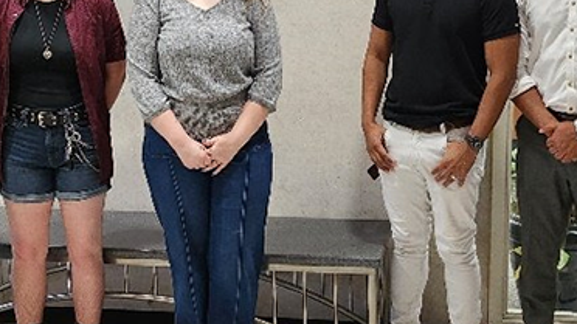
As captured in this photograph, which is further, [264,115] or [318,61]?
[318,61]

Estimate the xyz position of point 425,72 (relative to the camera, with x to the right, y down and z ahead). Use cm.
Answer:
(44, -29, 315)

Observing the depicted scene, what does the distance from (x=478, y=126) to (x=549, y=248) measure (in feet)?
1.57

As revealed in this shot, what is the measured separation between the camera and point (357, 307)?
386cm

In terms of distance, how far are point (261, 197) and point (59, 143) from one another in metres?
0.67

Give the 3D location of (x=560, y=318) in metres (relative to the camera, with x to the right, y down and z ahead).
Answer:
(1.02, 0.59, 3.76)

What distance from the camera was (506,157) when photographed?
3.70 metres

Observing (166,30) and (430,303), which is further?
(430,303)

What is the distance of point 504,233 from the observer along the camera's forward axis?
12.3 feet

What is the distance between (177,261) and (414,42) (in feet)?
3.42

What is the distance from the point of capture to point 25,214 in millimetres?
3206

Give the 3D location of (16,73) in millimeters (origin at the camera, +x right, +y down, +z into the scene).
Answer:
(-872, -283, 3105)

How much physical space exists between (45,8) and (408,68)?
1183 millimetres

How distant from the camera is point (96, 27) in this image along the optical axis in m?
3.15

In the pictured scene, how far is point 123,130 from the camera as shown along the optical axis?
12.6 feet

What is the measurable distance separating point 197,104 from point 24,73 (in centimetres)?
57

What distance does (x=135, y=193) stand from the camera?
3.91 m

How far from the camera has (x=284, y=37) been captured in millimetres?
3721

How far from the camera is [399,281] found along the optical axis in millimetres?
3464

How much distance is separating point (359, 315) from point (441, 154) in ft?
2.93

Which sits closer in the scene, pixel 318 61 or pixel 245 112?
pixel 245 112
